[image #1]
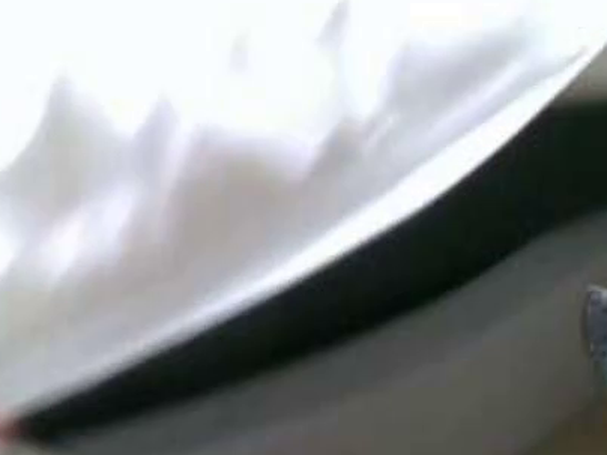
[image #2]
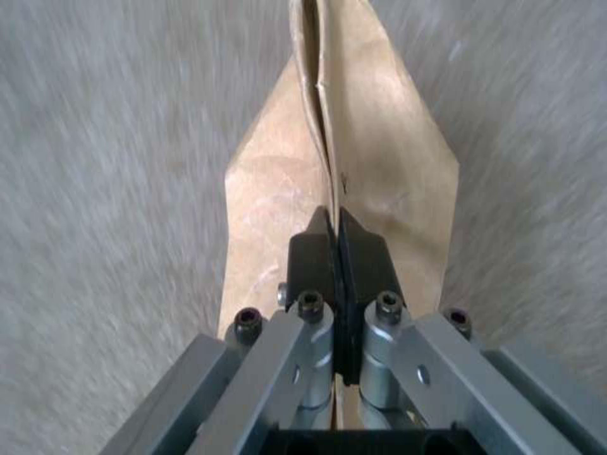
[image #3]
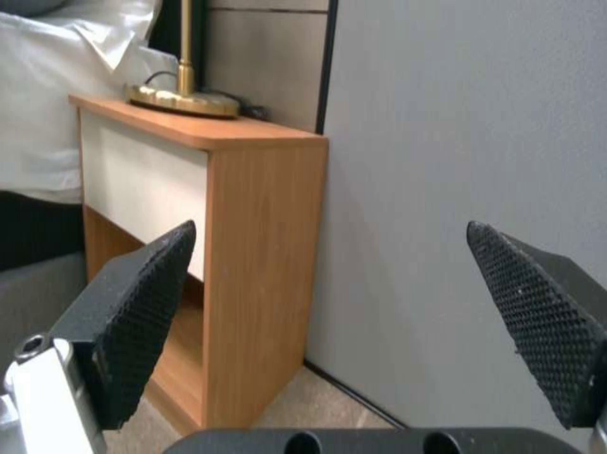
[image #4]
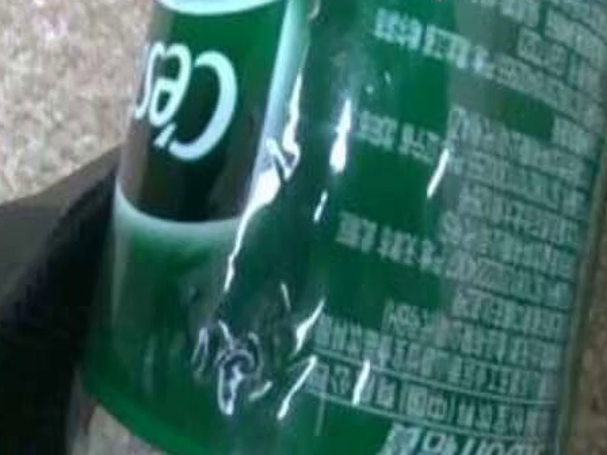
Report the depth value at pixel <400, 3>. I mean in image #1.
In camera coordinates, pixel <400, 3> has a depth of 40.8 centimeters.
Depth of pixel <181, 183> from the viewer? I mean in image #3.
The camera's distance to pixel <181, 183> comes out to 46.5 centimeters.
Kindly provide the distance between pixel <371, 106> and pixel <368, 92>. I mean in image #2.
Pixel <371, 106> and pixel <368, 92> are 0.5 centimeters apart.
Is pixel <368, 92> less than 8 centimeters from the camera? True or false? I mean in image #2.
False.
